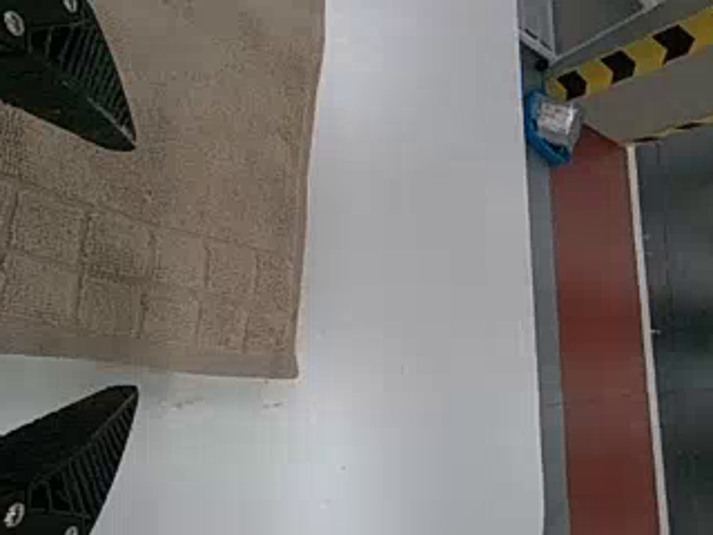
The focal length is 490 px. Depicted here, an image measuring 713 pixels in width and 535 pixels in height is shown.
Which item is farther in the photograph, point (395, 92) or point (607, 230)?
point (607, 230)

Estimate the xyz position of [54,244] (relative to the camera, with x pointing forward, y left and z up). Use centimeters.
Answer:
(20.0, 13.0, 1.0)

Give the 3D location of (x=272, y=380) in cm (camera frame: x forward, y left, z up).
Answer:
(27.3, 4.8, -6.4)

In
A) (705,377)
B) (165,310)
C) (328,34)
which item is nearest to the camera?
(165,310)

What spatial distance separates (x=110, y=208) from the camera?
0.218 m

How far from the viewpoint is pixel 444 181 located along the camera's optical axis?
0.395 metres

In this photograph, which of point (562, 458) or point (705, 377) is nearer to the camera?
point (562, 458)

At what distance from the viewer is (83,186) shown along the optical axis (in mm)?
210

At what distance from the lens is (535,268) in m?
2.014

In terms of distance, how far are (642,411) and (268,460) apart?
2746mm

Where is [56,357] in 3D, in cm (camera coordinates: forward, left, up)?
(20.4, 13.2, -4.0)

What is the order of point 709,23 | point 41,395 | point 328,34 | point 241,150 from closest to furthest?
point 41,395, point 241,150, point 328,34, point 709,23

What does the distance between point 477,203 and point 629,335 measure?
246.4 centimetres

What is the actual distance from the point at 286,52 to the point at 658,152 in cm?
347.0

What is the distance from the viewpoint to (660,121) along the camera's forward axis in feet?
7.867

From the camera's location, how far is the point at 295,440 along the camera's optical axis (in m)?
0.277

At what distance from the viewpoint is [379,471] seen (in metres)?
0.314

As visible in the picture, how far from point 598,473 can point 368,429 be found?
2.227 m

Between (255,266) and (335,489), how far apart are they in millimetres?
143

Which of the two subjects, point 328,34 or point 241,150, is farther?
point 328,34

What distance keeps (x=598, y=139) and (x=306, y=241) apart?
105.46 inches

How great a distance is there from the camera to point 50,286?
7.78 inches

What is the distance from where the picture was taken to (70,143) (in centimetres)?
20.8
